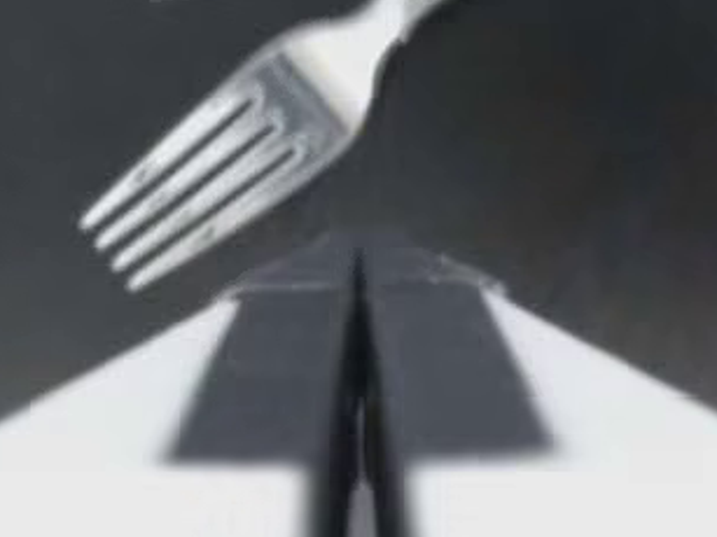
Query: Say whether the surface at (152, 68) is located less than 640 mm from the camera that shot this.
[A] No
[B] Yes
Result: [B] Yes
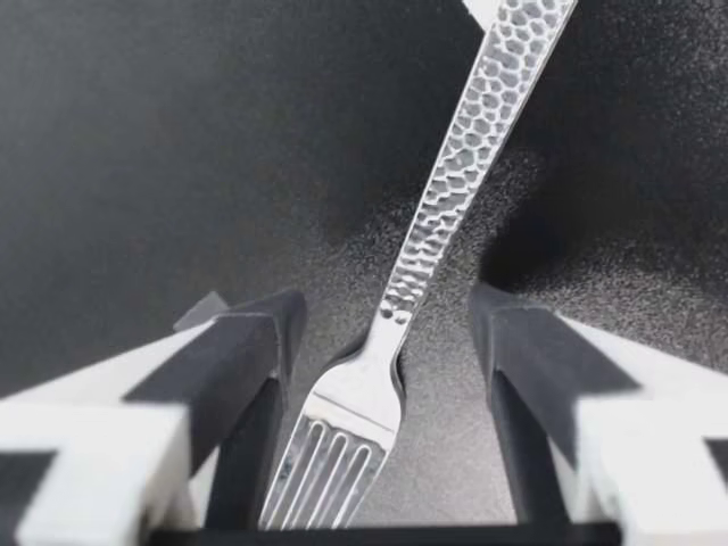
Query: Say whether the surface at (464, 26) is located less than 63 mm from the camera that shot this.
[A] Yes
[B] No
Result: [B] No
